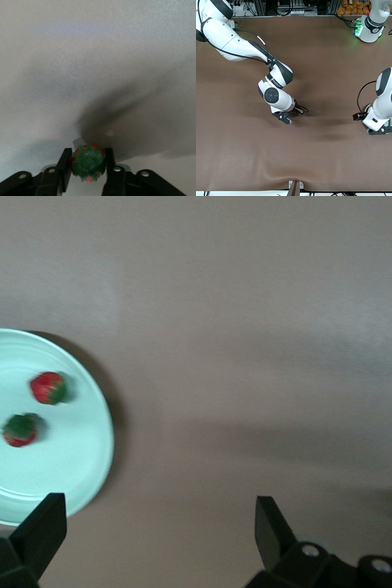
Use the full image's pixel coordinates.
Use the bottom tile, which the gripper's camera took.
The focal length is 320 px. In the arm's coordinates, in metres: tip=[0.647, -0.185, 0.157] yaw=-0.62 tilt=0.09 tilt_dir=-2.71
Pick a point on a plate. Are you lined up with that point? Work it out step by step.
Plate: at (91, 463)
Where the gripper would land: (179, 427)
Offset right in the picture ≈ -0.088 m
Offset up in the picture ≈ -0.036 m
Picture right, in the arm's axes = (cos(yaw), sin(yaw)) = (cos(-0.62), sin(-0.62)) = (0.814, -0.581)
Picture up, in the arm's axes = (-sin(yaw), cos(yaw)) = (0.581, 0.814)
Move = offset right * picture right + offset up * picture up = -0.088 * (0.814, -0.581) + (-0.036) * (0.581, 0.814) = (-0.093, 0.022) m
Goal = tip + move = (0.647, -0.185) + (-0.093, 0.022) = (0.554, -0.163) m
Distance to move = sqrt((-0.093)^2 + 0.022^2) = 0.096 m
Lined up (within 0.02 m)? 0.096 >= 0.02, so no
